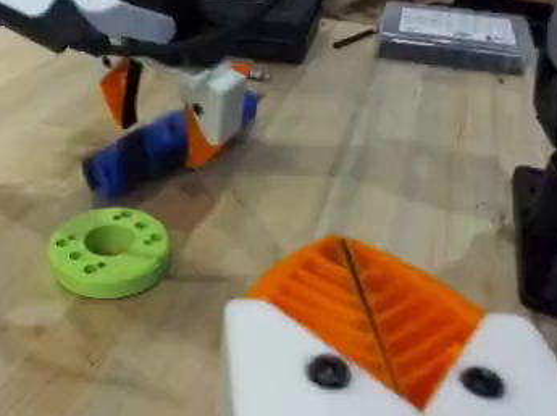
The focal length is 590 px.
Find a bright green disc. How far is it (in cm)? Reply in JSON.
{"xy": [110, 245], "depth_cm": 45.2}
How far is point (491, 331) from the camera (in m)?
0.129
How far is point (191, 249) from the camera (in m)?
0.461
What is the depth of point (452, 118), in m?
0.665
